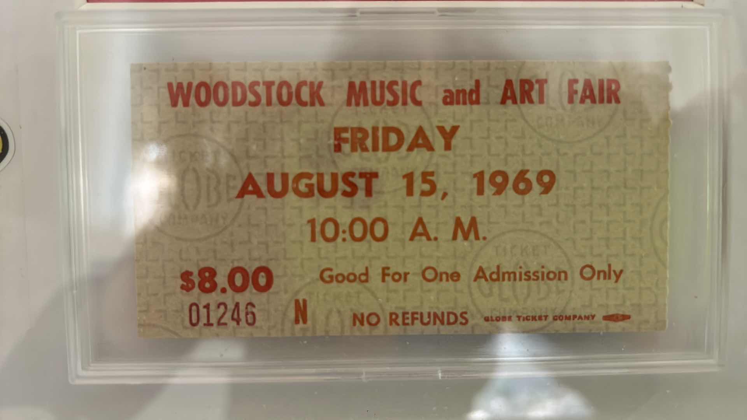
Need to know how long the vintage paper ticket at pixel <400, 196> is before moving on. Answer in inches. ~3.9 inches
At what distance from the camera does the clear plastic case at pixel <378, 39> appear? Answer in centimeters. ~11.8 centimeters
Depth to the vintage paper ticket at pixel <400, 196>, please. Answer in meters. ~0.118 meters
